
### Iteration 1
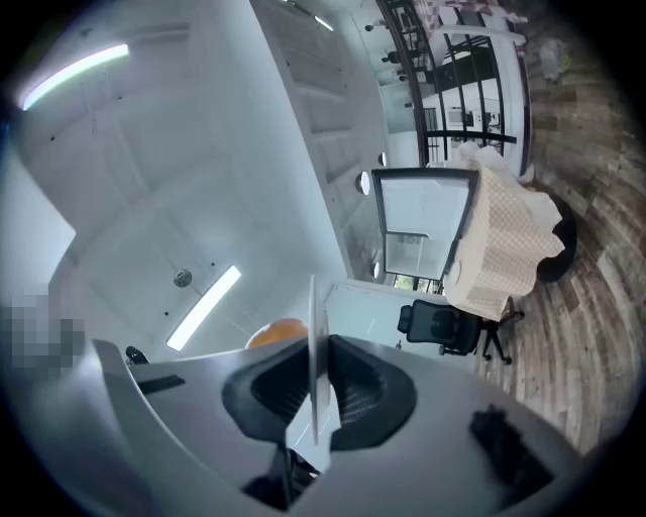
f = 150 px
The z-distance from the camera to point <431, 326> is 4.6 feet.
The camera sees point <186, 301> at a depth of 5.9 feet.

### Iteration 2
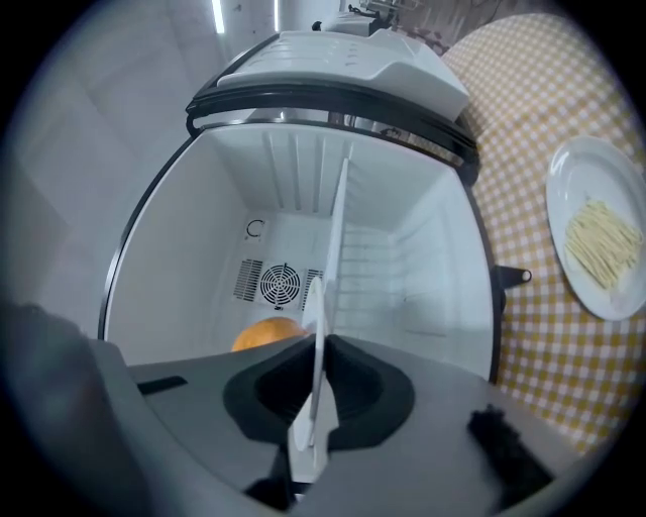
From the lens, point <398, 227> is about 1.1 feet away.
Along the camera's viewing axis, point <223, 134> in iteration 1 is 5.8 feet out.
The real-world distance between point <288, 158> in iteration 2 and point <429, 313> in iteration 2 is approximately 1.1 feet.
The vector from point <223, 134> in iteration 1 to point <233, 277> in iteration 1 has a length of 7.4 feet.
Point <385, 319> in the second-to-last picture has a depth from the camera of 6.6 feet.
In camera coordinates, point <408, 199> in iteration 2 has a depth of 0.9 feet.
